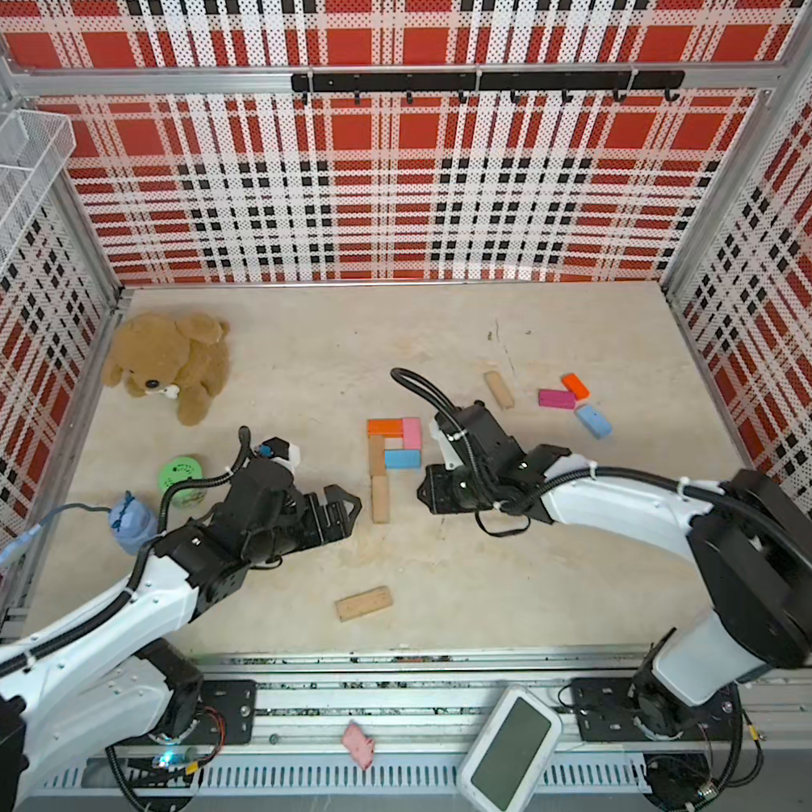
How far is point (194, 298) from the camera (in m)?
1.247
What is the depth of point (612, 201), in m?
1.126
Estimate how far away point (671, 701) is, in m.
0.641
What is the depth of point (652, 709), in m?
0.656
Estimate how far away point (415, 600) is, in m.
0.838
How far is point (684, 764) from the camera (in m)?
0.718
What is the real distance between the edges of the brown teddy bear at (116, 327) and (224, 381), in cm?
22.3
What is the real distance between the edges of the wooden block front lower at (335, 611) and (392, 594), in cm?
8.3
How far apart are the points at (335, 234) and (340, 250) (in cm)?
4.6
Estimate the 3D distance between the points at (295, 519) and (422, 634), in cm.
26.2
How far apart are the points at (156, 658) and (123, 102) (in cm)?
81.2
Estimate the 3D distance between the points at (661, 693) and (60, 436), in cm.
99.4
